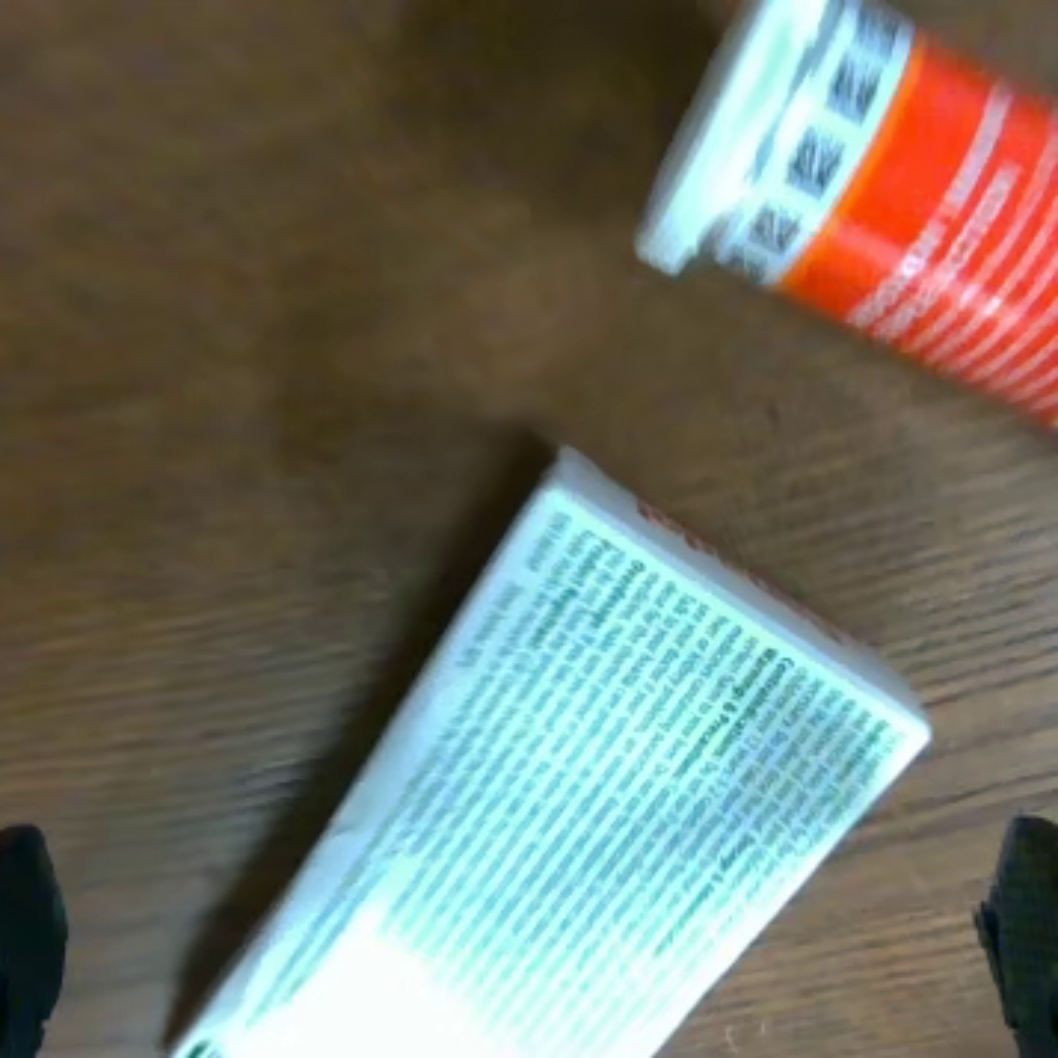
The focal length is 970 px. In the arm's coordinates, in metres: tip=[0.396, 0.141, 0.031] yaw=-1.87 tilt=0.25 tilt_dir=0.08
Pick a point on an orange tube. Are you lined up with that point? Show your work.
Orange tube: at (881, 182)
Going straight down, the gripper lands at: (550, 750)
Gap right in the picture: about 0.032 m
Gap up in the picture: about 0.066 m
Picture right, in the arm's axes = (cos(yaw), sin(yaw)) = (cos(-1.87), sin(-1.87)) = (-0.295, -0.956)
Picture up, in the arm's axes = (-sin(yaw), cos(yaw)) = (0.956, -0.295)
Move = gap right * picture right + gap up * picture up = 0.032 * (-0.295, -0.956) + 0.066 * (0.956, -0.295) = (0.054, -0.050) m
New position = tip + move = (0.396, 0.141) + (0.054, -0.050) = (0.450, 0.091) m
Length of the move = sqrt(0.054^2 + (-0.050)^2) = 0.074 m
Lined up (within 0.02 m)? 0.074 >= 0.02, so no
